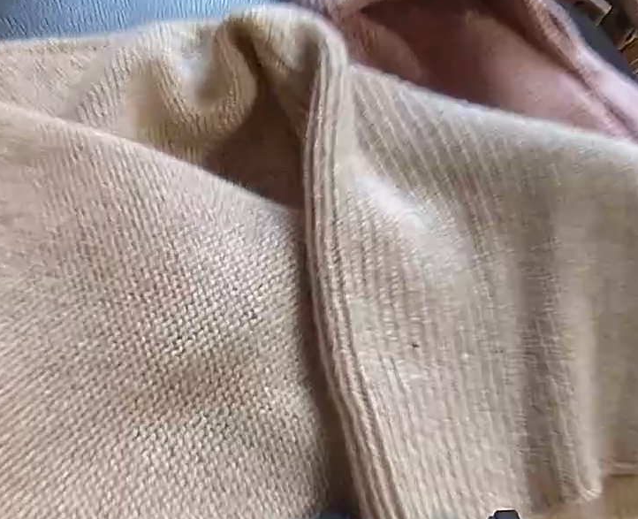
Query: What distance is point (604, 268) from the camera at in inches? A rough figure will do.
Result: 6
Query: What's the range from the camera to point (262, 52) in inches? A rough figure will do.
Result: 6
Query: Give an estimate of the distance between point (422, 110) and point (185, 274). (in inches) A rough figure will do.
Result: 3
Query: Hey, which is nearer the camera, point (194, 286) or point (422, 110)?
Result: point (194, 286)
Query: How far from point (110, 168) is point (604, 268) in inches? A rough figure will do.
Result: 6
Query: Is point (224, 71) more remote from the camera than point (185, 274)? Reply YES or NO.
Result: YES
Query: how far away is point (110, 168) from the camera in this shot
(in inches) A rough figure will do.
Result: 5
Query: Determine the distance from point (262, 52) to point (194, 286). (in inches) A rough figure will do.
Result: 3
